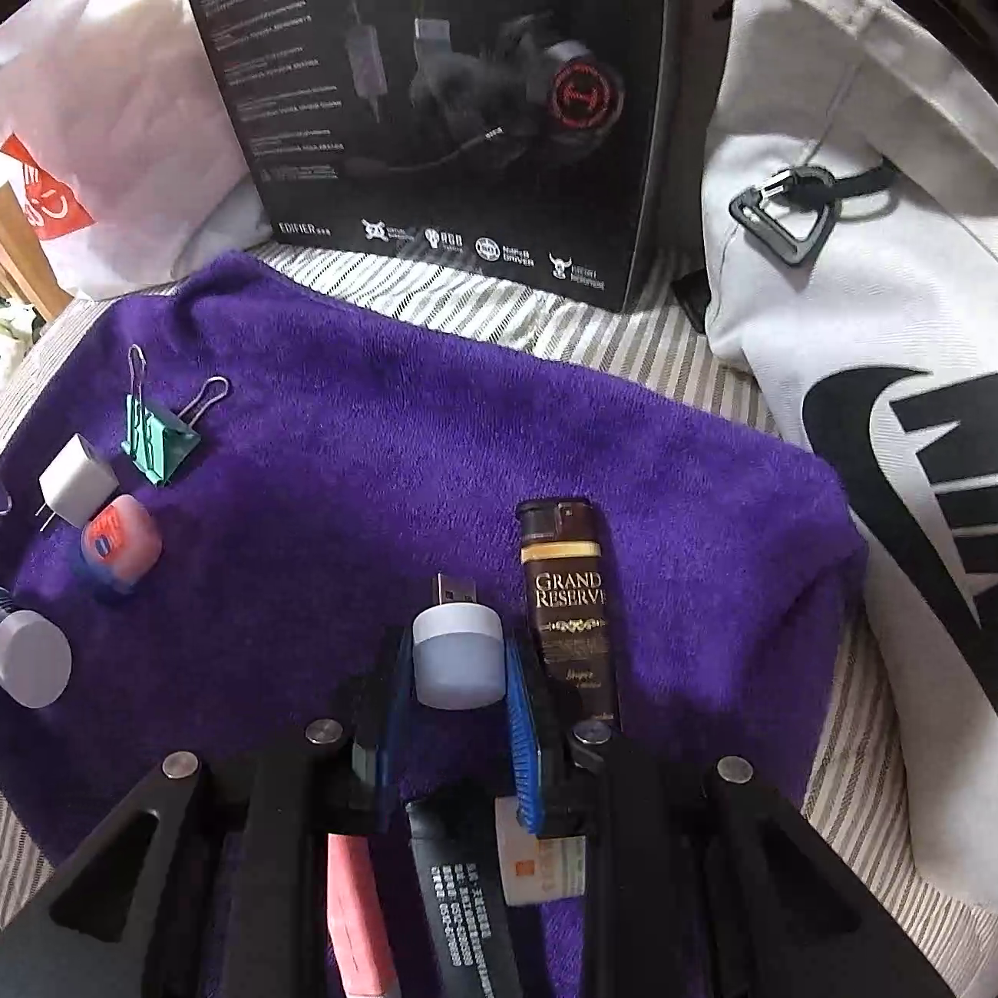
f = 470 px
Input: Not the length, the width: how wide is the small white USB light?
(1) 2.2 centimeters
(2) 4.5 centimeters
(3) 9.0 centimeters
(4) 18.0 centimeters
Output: (1)
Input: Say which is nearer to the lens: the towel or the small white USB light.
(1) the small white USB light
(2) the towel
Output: (1)
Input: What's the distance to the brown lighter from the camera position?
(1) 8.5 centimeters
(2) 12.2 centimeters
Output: (2)
